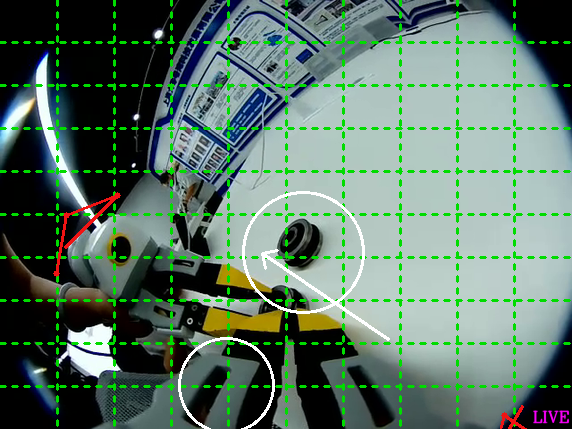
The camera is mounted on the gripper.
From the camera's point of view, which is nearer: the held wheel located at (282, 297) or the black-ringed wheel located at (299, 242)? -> The held wheel.
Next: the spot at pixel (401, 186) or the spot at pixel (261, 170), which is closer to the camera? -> The spot at pixel (401, 186).
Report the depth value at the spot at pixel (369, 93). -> 26.8 centimeters.
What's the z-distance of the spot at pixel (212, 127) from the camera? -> 244.4 centimeters.
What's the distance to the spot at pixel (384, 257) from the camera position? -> 10.9 centimeters.
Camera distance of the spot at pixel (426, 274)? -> 8.1 centimeters.
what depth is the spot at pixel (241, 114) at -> 220.5 centimeters.
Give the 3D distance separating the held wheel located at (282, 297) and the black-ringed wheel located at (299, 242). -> 4.8 centimeters.
